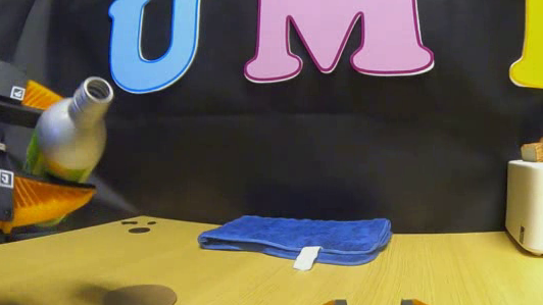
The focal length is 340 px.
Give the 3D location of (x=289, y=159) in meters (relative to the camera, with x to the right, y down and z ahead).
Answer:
(0.037, 0.017, 0.686)

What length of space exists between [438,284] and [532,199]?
0.697 ft

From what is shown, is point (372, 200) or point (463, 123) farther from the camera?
point (372, 200)

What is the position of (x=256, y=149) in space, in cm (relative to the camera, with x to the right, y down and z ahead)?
(-3.3, -0.7, 70.7)

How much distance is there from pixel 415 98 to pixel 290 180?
1.056 feet

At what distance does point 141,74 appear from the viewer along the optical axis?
2.466 ft

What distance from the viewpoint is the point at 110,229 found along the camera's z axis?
0.793 metres

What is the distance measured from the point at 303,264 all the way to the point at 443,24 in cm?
54.5

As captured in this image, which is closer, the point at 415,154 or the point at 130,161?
the point at 415,154

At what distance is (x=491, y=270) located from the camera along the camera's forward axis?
0.357 m

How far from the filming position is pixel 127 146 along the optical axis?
2.751 ft

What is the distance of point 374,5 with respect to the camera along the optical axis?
1.786ft

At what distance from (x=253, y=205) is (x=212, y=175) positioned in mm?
124

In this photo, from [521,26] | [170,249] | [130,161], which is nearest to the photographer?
[521,26]

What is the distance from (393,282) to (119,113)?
0.786 m

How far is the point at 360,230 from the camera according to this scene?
0.596 metres

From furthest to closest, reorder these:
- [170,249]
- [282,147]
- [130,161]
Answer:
[130,161] → [282,147] → [170,249]

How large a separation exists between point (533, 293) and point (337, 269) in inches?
11.37

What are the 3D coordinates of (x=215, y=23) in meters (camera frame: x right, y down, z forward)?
(-0.141, -0.317, 0.675)

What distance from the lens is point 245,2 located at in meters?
0.644

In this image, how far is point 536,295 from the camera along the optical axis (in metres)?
0.248

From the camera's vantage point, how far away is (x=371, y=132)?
60.9 centimetres
